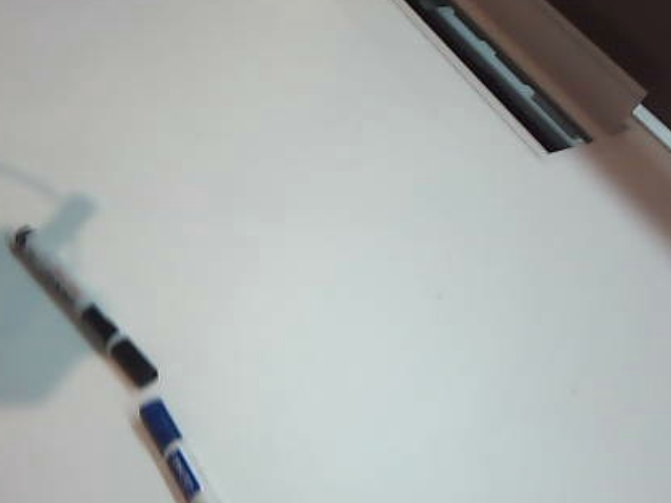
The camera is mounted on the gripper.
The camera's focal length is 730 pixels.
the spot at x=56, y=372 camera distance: 45 centimetres
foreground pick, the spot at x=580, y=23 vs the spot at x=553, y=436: the spot at x=553, y=436
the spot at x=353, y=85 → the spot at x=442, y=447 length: 38 centimetres
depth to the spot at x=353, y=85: 72 centimetres
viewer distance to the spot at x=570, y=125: 76 centimetres
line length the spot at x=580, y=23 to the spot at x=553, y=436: 48 centimetres
